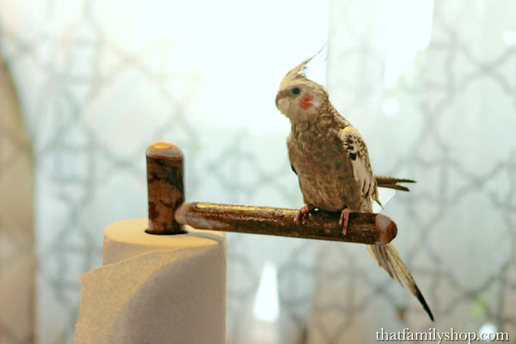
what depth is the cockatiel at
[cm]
Looks like 45.2 cm.
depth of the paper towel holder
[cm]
Estimated at 48.4 cm.
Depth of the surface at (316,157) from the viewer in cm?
About 45.7 cm from the camera.
